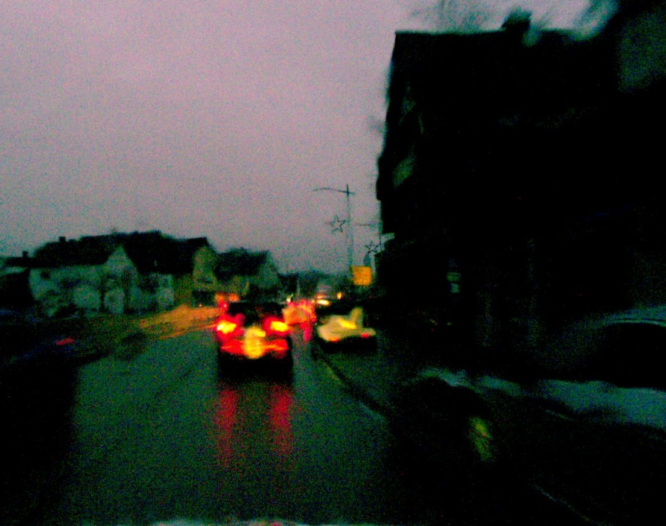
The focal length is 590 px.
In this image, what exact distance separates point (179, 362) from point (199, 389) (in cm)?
476

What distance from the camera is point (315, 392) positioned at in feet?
32.4

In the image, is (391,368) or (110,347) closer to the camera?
(391,368)

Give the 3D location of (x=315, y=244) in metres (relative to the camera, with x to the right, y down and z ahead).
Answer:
(-1.93, -1.51, 50.40)

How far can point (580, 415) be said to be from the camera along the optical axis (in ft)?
11.8

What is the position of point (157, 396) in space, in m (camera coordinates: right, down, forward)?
(-2.96, 2.19, 9.31)

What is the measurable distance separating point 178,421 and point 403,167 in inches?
168

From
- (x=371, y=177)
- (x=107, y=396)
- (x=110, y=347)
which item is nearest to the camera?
(x=371, y=177)

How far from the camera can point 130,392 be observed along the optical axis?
957 centimetres

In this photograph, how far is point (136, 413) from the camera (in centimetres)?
772

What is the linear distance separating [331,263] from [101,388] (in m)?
41.0

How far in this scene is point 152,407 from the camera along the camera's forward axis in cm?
822

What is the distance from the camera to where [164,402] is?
8.80 metres

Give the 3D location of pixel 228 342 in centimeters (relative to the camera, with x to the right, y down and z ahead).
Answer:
(-240, 174, 1278)

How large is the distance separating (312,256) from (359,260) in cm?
399

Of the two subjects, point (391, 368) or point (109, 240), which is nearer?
point (391, 368)

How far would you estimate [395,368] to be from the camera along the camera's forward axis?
12.5m

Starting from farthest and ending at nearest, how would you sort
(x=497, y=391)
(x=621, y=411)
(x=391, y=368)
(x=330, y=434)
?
(x=391, y=368) → (x=330, y=434) → (x=497, y=391) → (x=621, y=411)

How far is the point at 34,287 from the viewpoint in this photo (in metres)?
65.7

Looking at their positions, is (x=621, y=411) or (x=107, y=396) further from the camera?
(x=107, y=396)

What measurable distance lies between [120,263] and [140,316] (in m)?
48.2

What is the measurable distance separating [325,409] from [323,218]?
42392mm

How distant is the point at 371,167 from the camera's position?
296 inches
